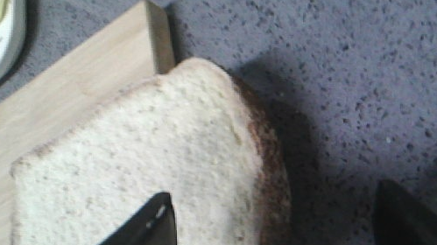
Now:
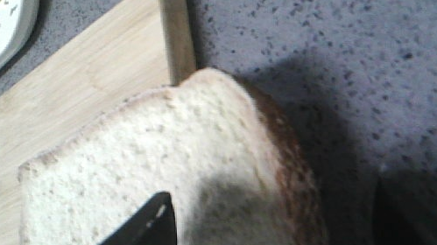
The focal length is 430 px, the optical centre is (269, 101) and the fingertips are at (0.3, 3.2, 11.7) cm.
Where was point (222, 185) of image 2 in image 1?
[203, 143]
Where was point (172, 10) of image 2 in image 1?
[157, 27]
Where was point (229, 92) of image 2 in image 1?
[210, 72]
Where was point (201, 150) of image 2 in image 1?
[187, 119]
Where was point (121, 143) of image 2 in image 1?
[115, 125]
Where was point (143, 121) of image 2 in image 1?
[135, 105]
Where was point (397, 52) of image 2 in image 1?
[338, 46]
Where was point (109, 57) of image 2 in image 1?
[98, 68]
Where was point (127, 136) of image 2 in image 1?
[121, 119]
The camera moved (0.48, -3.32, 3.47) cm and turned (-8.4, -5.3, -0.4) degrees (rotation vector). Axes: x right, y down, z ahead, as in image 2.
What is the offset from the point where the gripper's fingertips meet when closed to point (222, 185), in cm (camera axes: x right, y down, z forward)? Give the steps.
Match in image 1: (203, 143)
Lens distortion: small
Corrected for the turn = (203, 143) rotated by (8.4, 5.3, 0.4) degrees = (243, 79)
Parallax in y = 79 - 185 = -106 px
Pixels from centre = 79 - 101 = -22 px
Depth = (focal length * move down - pixels from centre * move ahead) / parallax = (430 * (-3.32) - (-22) * 3.47) / (-106) = (-1427.6 - (-76.34)) / (-106) = -1351.26 / (-106) = 12.7 cm
Right of the camera = (x - centre x) * depth / focal length = (222 - 269) * 12.7 / 430 = -1.4 cm
Down from the camera = (y - centre y) * depth / focal length = (185 - 101) * 12.7 / 430 = 2.5 cm
From the fingertips = (right, down, depth) - fingertips = (-1.4, 2.5, 12.7) - (0.3, 3.2, 11.7) = (-1.7, -0.7, 1.0) cm
Between the fingers? maybe
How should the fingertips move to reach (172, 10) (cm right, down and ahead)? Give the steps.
Match in image 1: (157, 27)
Lens distortion: small
Corrected for the turn = (157, 27) rotated by (8.4, 5.3, 0.4) degrees = (196, -39)
Parallax in y = -39 - 10 = -49 px
Pixels from centre = -39 - 101 = -140 px
Depth = (focal length * move down - pixels from centre * move ahead) / parallax = (430 * (-3.32) - (-140) * 3.47) / (-49) = (-1427.6 - (-485.8)) / (-49) = -941.8 / (-49) = 19.2 cm
Right of the camera = (x - centre x) * depth / focal length = (172 - 269) * 19.2 / 430 = -4.3 cm
Down from the camera = (y - centre y) * depth / focal length = (10 - 101) * 19.2 / 430 = -4.1 cm
From the fingertips = (right, down, depth) - fingertips = (-4.3, -4.1, 19.2) - (0.3, 3.2, 11.7) = (-4.6, -7.3, 7.5) cm
Between the fingers? no
